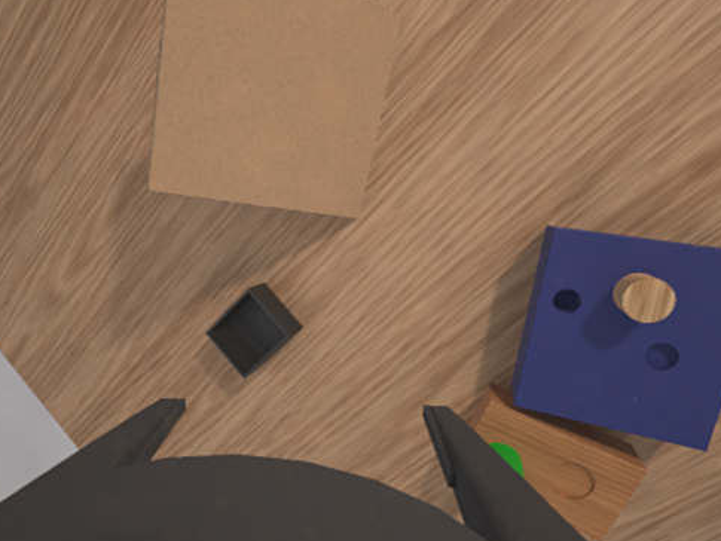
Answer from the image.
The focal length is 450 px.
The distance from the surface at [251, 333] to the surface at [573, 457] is 28.9 cm.
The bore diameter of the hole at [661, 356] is 1.9 cm.
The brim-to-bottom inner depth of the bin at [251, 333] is 2.9 cm.
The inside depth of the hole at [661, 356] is 0.6 cm.
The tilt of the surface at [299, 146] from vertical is 35 deg.
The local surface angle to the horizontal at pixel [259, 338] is 0 deg.
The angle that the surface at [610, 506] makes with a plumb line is 90 deg.
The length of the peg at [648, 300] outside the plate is 2.2 cm.
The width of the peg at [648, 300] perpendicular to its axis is 2.8 cm.
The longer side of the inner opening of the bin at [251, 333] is 6.1 cm.
